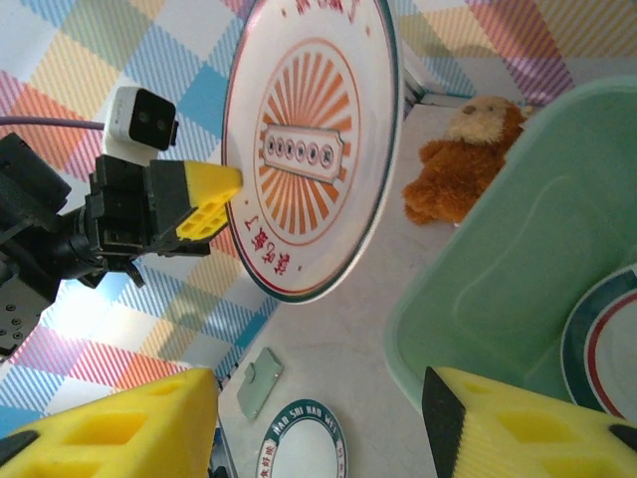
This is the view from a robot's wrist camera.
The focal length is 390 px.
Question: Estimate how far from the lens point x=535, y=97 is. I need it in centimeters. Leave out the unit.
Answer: 53.0

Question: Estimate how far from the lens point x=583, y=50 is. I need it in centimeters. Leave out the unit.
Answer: 40.6

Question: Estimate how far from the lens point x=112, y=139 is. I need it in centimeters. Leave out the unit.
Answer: 29.7

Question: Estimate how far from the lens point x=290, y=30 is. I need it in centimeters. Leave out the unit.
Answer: 21.9

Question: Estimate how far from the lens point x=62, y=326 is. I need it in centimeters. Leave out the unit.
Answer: 67.8

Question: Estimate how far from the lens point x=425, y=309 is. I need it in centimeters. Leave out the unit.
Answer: 30.1

